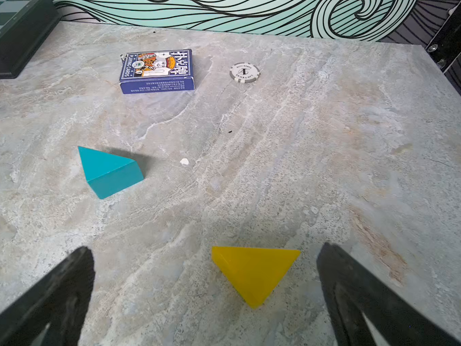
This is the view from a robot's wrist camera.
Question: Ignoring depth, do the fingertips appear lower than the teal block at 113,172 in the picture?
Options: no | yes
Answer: yes

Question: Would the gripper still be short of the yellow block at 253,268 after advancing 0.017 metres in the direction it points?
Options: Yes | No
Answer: Yes

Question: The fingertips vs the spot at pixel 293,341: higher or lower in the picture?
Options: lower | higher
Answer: higher

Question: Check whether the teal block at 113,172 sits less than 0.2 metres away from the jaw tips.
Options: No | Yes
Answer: Yes

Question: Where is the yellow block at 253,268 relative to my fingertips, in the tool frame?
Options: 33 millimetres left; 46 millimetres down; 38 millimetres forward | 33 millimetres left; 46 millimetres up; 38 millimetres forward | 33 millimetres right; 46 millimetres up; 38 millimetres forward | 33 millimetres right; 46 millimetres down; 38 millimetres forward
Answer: 33 millimetres right; 46 millimetres down; 38 millimetres forward

